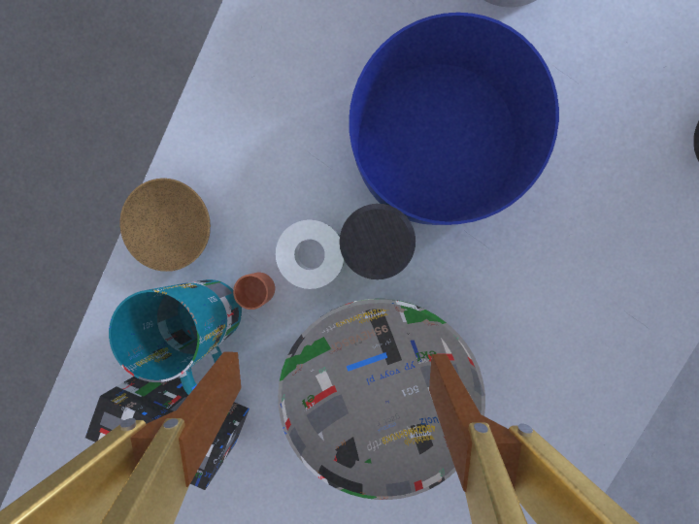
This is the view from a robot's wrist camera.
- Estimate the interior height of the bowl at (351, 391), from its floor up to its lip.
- 5.1 cm
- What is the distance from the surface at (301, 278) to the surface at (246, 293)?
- 7.0 cm
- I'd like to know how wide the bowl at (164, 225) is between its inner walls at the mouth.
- 9.3 cm
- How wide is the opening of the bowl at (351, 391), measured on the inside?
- 18.7 cm
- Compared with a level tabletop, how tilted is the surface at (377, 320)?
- 36°
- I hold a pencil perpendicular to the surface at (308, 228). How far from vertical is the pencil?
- 0°
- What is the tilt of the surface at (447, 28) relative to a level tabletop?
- 89°
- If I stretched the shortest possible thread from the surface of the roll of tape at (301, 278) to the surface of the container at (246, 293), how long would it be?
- 1.7 cm
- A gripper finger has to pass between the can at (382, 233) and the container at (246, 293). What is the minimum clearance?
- 9.3 cm
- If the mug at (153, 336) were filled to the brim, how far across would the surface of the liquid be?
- 7.4 cm
